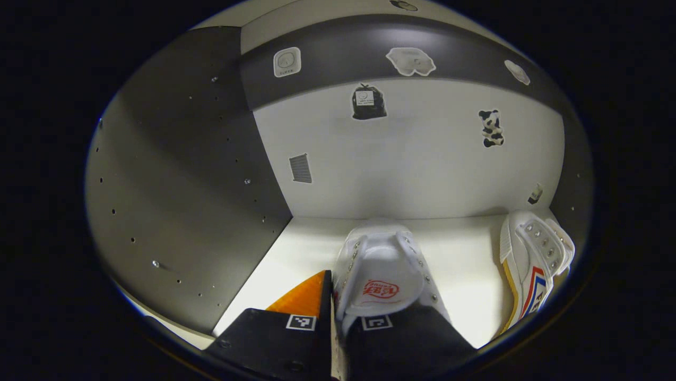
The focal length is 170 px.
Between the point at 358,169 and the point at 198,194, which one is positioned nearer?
the point at 198,194

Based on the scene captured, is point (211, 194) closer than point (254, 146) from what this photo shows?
Yes

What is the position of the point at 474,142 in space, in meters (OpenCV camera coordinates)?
(0.137, -0.055, 0.123)

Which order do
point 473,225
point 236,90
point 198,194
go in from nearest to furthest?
point 198,194 < point 236,90 < point 473,225

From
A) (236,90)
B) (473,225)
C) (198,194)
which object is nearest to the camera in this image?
(198,194)

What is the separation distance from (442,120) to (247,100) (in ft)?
0.717

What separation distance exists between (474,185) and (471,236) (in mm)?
70

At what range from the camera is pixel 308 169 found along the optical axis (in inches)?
7.75

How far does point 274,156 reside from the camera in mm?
200

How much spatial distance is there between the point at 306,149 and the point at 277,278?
170 millimetres

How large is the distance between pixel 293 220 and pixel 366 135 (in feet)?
0.580

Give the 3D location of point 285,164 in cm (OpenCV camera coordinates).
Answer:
(-6.6, -3.7, 20.2)

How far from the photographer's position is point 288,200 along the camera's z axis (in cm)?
24.1

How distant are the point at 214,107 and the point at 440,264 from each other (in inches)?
11.77

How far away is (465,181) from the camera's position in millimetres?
150

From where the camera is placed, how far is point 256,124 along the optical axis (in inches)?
7.25

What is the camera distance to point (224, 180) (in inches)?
5.83

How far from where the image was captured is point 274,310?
61mm

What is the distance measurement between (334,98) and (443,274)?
22.2 centimetres

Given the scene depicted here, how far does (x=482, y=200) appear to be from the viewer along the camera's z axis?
15.5cm

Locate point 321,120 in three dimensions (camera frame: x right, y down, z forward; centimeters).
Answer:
(-1.7, -8.0, 15.6)

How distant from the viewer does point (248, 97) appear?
15.5 centimetres

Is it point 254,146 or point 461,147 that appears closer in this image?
point 461,147
